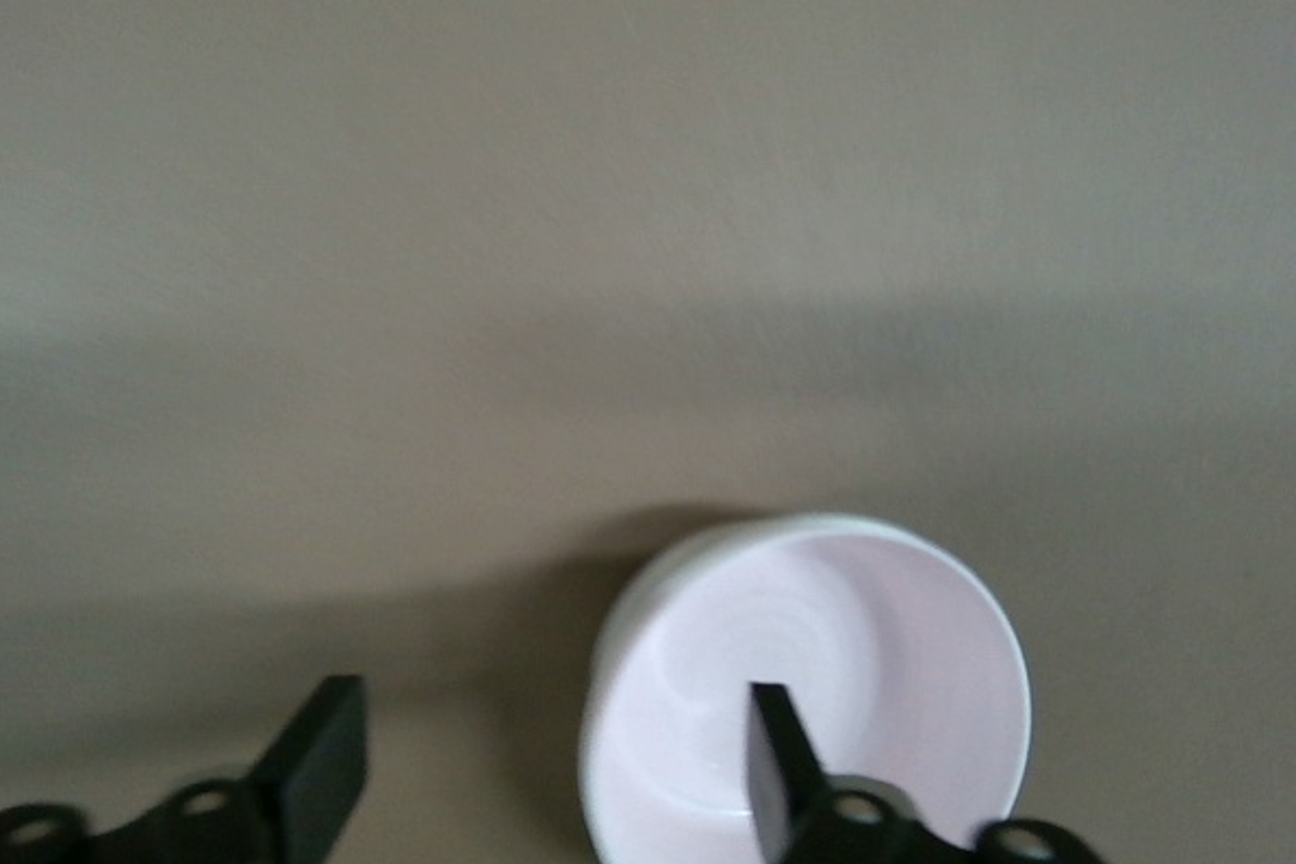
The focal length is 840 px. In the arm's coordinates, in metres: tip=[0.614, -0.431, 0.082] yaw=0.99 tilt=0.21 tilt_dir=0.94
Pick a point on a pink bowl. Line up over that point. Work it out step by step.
Pink bowl: at (860, 639)
Going straight down, the gripper lands at: (516, 620)
Gap right in the image ≈ 0.098 m
Gap up in the image ≈ -0.010 m
Image right, in the arm's axes = (cos(yaw), sin(yaw)) = (cos(0.99), sin(0.99)) = (0.549, 0.836)
Image up, in the arm's axes = (-sin(yaw), cos(yaw)) = (-0.836, 0.549)
Move = gap right × image right + gap up × image up = 0.098 × (0.549, 0.836) + (-0.010) × (-0.836, 0.549) = (0.062, 0.076) m
New position = tip + move = (0.614, -0.431) + (0.062, 0.076) = (0.676, -0.355) m
Length of the move = √(0.062² + 0.076²) = 0.098 m
Lined up before moving (within 0.02 m)? 0.098 ≥ 0.02, so no
